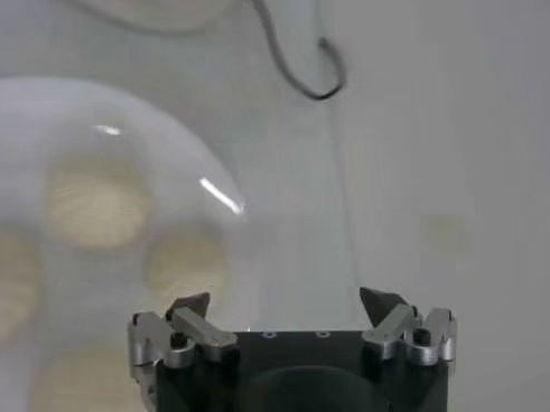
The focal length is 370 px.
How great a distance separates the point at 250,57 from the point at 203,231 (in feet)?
0.782

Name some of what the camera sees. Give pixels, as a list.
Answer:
- black cord (320, 96)

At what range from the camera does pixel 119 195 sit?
1.052ft

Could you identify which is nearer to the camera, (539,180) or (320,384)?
(320,384)

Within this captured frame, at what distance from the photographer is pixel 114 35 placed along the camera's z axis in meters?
0.352

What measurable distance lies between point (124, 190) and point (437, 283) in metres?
0.375

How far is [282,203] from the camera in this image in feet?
1.501

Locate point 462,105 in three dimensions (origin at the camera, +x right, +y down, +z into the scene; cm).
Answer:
(22.2, -11.9, 44.0)

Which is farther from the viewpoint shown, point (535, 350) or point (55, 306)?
point (535, 350)

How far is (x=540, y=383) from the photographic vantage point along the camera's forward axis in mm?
376

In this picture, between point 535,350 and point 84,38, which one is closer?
point 84,38

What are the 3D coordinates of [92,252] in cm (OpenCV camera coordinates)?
(-15.0, 3.8, 29.9)

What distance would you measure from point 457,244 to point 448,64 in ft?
0.719

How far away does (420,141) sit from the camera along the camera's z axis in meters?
0.476

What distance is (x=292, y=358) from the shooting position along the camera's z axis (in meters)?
0.148

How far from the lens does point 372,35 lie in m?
0.533

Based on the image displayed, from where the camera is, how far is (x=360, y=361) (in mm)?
147

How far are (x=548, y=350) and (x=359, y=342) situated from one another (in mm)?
334
